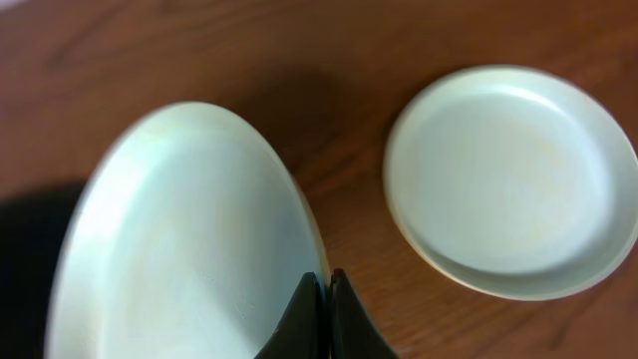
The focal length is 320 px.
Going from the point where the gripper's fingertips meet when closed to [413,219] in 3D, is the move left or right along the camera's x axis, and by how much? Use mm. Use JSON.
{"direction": "right", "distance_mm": 81}

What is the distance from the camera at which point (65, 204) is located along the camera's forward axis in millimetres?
305

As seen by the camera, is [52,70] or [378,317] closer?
[378,317]

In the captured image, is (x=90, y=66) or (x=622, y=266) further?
(x=90, y=66)

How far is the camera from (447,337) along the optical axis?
0.817 feet

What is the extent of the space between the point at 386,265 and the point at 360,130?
0.122 m

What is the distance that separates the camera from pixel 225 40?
0.337 meters

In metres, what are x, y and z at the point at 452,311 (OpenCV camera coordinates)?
(0.107, 0.105, 0.253)

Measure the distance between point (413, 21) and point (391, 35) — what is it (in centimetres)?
2.7

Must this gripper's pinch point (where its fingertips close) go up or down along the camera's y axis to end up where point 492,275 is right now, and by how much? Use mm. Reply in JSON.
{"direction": "down", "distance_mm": 42}

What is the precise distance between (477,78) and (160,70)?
311 millimetres

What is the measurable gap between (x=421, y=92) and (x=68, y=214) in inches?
13.75

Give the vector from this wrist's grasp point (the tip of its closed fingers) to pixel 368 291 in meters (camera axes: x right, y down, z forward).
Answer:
(0.043, 0.058, 0.168)

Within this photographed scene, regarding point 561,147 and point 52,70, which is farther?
point 52,70

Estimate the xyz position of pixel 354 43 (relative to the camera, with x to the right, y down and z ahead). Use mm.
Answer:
(38, -134, 321)

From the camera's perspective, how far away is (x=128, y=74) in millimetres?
339

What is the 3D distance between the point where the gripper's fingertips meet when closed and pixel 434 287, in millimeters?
197

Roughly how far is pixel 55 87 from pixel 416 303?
42.0 centimetres

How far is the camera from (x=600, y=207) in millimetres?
257

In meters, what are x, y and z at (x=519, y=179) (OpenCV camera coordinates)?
(0.171, 0.001, 0.270)

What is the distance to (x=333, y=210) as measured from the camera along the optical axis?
0.282 meters

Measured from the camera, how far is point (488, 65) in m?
0.300

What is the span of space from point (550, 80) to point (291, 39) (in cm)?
24.1

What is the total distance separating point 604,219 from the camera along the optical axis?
254 mm

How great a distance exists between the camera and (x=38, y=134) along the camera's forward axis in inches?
13.09
